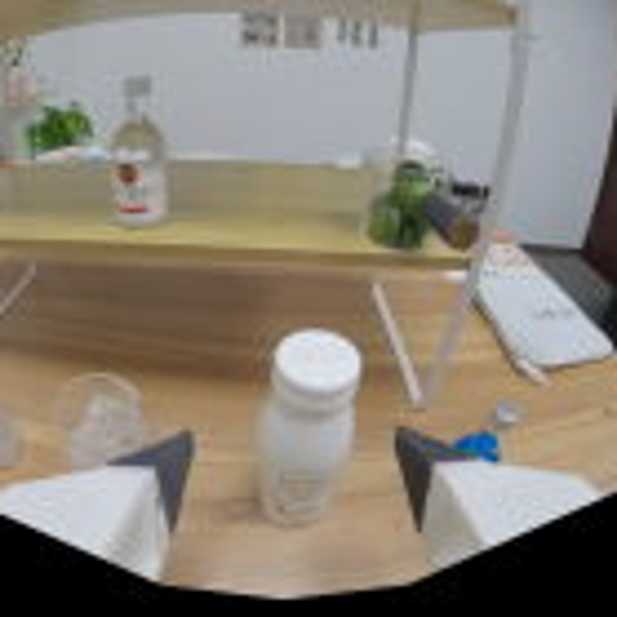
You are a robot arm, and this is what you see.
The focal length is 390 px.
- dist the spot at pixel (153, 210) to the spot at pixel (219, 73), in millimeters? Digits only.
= 1840
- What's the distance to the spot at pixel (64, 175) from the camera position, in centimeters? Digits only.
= 32.3
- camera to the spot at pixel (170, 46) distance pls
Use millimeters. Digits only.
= 1537
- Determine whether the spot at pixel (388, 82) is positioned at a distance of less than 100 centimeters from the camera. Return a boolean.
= False
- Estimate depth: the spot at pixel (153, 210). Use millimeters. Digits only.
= 232
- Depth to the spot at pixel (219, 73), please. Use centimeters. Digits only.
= 165.7
